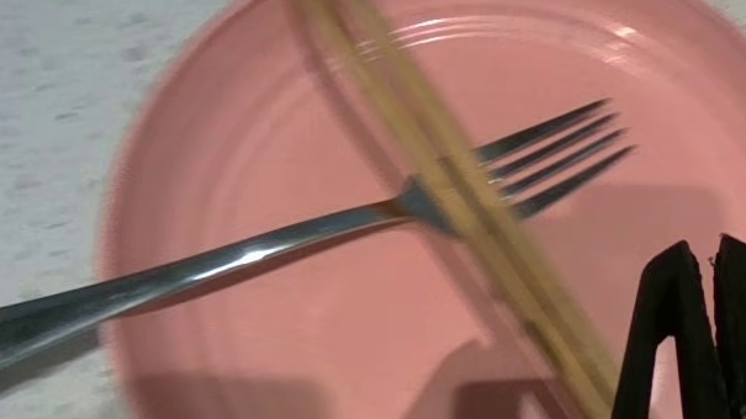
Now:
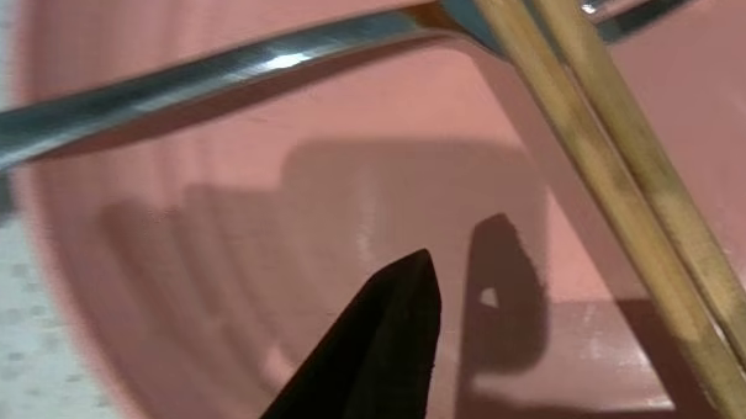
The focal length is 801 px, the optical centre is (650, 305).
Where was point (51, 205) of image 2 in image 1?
[131, 348]
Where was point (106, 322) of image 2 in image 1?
out of view
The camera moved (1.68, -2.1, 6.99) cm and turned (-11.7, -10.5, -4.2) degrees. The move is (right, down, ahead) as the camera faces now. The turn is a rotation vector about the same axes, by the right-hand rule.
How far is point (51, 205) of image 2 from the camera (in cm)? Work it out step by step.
In image 1: (131, 348)
Lens distortion: too large to triangulate
Estimated depth ≈ 13.7 cm
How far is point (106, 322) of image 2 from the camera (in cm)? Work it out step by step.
In image 1: out of view, so can't triangulate
Estimated depth ≈ 13.8 cm
